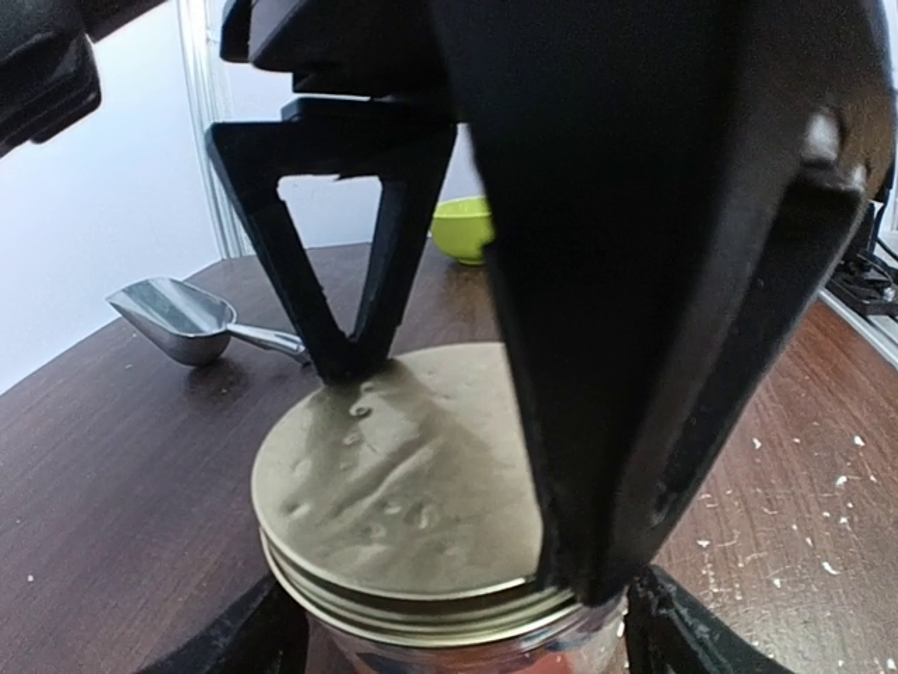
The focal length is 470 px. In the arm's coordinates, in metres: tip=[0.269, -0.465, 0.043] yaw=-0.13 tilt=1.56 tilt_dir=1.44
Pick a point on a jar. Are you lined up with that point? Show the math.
Jar: at (394, 499)
Where the gripper would land, going straight down: (465, 595)
Gap right in the picture ≈ -0.006 m
Gap up in the picture ≈ -0.005 m, after correcting for the viewing angle (in raw pixels, the point is above the landing spot)
Picture right, in the arm's axes = (cos(yaw), sin(yaw)) = (cos(-0.13), sin(-0.13)) = (0.992, -0.130)
Picture up, in the arm's axes = (-sin(yaw), cos(yaw)) = (0.130, 0.992)
Move = gap right × picture right + gap up × picture up = -0.006 × (0.992, -0.130) + (-0.005) × (0.130, 0.992) = (-0.007, -0.004) m
Target = tip + move = (0.269, -0.465) + (-0.007, -0.004) = (0.262, -0.469) m
Length of the move = √((-0.007)² + (-0.004)²) = 0.008 m
Lined up (within 0.02 m)? 0.008 < 0.02, so yes
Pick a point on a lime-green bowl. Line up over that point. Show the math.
Lime-green bowl: at (463, 225)
Where the gripper would land, going straight down: (465, 595)
Gap right in the picture ≈ 0.000 m
Gap up in the picture ≈ 0.348 m
Picture right, in the arm's axes = (cos(yaw), sin(yaw)) = (cos(-0.13), sin(-0.13)) = (0.992, -0.130)
Picture up, in the arm's axes = (-sin(yaw), cos(yaw)) = (0.130, 0.992)
Move = gap right × picture right + gap up × picture up = 0.000 × (0.992, -0.130) + 0.348 × (0.130, 0.992) = (0.045, 0.345) m
Target = tip + move = (0.269, -0.465) + (0.045, 0.345) = (0.314, -0.120) m
Length of the move = √(0.045² + 0.345²) = 0.348 m
Lined up before the move (within 0.02 m)? 0.348 ≥ 0.02, so no
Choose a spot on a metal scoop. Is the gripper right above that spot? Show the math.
Metal scoop: at (183, 309)
Where the gripper would land, going straight down: (465, 595)
Gap right in the picture ≈ -0.210 m
Gap up in the picture ≈ 0.228 m
Picture right, in the arm's axes = (cos(yaw), sin(yaw)) = (cos(-0.13), sin(-0.13)) = (0.992, -0.130)
Picture up, in the arm's axes = (-sin(yaw), cos(yaw)) = (0.130, 0.992)
Move = gap right × picture right + gap up × picture up = -0.210 × (0.992, -0.130) + 0.228 × (0.130, 0.992) = (-0.179, 0.253) m
Target = tip + move = (0.269, -0.465) + (-0.179, 0.253) = (0.090, -0.212) m
Length of the move = √((-0.179)² + 0.253²) = 0.310 m
Lined up (within 0.02 m)? 0.310 ≥ 0.02, so no
